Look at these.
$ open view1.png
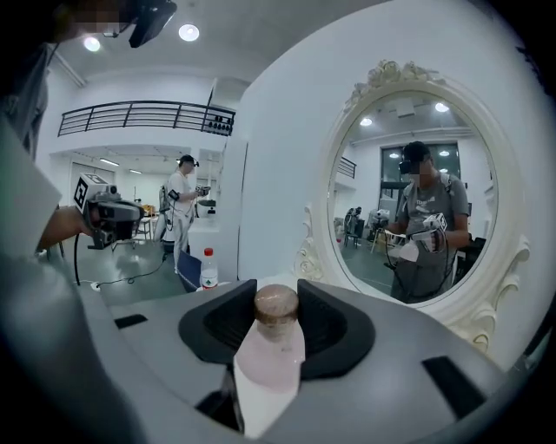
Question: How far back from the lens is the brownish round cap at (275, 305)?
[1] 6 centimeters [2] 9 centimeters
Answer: [2]

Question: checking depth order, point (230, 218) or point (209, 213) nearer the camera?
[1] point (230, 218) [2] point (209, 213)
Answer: [1]

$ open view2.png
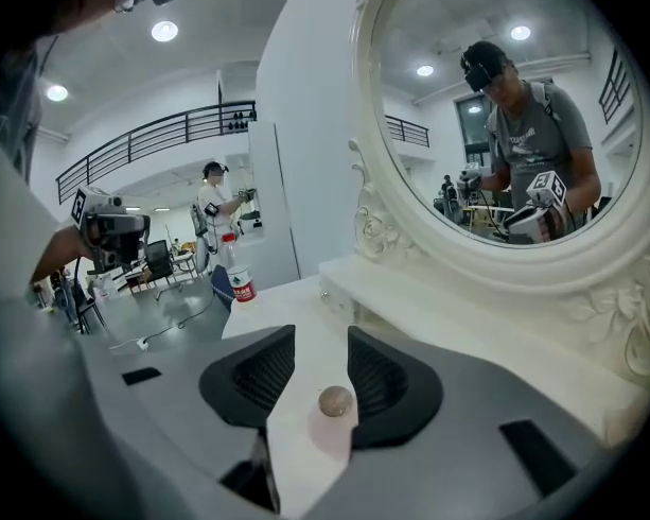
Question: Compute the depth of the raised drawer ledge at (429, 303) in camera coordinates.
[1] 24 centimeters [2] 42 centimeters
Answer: [1]

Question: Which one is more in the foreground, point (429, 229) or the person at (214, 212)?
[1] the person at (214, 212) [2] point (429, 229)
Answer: [2]

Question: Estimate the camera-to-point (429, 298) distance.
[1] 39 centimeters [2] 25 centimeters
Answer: [2]

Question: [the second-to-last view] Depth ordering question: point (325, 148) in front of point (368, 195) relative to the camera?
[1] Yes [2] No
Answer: [2]

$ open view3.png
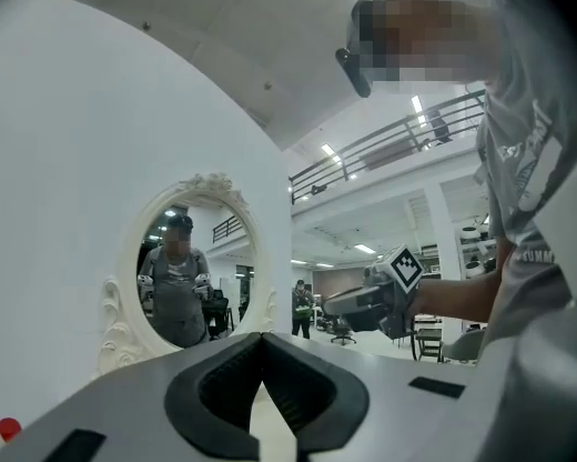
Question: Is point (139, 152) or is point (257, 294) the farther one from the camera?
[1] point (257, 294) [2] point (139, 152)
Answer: [1]

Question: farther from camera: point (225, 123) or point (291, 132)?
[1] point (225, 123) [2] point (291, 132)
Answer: [2]

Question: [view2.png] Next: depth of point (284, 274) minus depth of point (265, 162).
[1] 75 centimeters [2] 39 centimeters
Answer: [2]

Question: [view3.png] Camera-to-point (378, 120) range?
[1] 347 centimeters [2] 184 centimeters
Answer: [1]

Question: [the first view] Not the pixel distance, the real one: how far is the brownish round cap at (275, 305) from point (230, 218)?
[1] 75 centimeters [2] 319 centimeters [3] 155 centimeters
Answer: [3]

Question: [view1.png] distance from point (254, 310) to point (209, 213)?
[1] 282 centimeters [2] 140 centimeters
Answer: [1]

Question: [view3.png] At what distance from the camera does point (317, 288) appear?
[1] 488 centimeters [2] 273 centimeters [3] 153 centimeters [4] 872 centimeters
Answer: [1]

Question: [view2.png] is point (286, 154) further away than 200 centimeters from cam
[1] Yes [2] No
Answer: [2]

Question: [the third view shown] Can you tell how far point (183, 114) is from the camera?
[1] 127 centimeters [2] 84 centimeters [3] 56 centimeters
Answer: [3]

